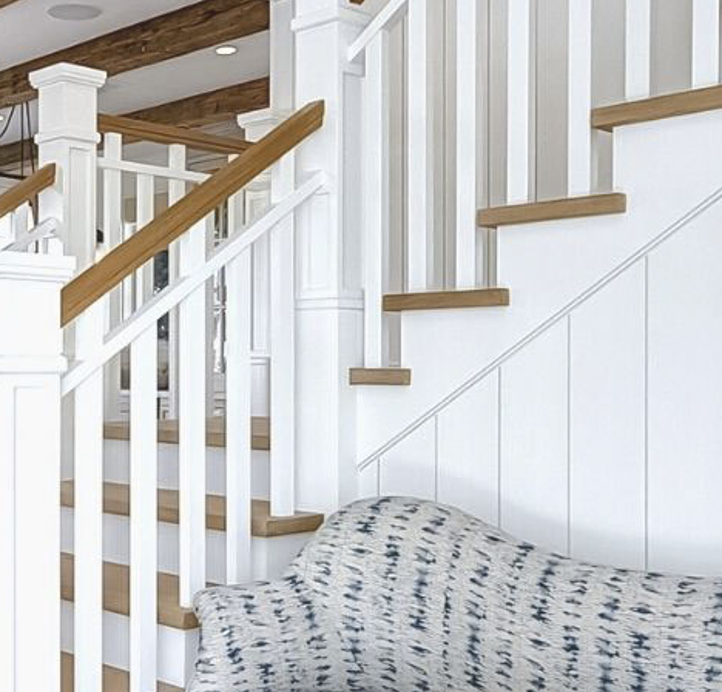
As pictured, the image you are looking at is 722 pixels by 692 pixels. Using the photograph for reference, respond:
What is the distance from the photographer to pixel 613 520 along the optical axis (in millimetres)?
2345

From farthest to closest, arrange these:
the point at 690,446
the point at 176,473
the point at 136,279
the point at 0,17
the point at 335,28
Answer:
the point at 0,17, the point at 136,279, the point at 176,473, the point at 335,28, the point at 690,446

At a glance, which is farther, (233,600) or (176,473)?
(176,473)

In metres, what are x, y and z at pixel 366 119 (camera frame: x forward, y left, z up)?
(2.79, -0.01, 0.51)

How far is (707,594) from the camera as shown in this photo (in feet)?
6.64

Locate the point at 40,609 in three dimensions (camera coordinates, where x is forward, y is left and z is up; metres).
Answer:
(2.29, 0.59, -0.49)

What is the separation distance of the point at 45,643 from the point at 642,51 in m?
1.57

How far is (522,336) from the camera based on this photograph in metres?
2.49

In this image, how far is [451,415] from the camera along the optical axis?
8.62 ft

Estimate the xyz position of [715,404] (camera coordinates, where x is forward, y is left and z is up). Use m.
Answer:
(2.20, -0.62, -0.10)

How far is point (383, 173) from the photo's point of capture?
9.18ft

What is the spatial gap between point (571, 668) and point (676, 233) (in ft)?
2.61

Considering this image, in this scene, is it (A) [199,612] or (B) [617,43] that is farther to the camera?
(B) [617,43]

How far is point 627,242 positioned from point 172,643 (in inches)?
48.3

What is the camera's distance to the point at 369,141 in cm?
279

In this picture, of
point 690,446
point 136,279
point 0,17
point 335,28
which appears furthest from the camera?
point 0,17

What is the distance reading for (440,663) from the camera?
7.53ft

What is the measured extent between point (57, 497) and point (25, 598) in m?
0.19

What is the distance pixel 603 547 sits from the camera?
92.7 inches

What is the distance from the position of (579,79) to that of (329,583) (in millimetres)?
1101

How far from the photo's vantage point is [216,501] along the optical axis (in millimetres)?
2939

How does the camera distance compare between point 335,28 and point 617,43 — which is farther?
point 617,43

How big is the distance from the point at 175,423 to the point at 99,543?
149 cm
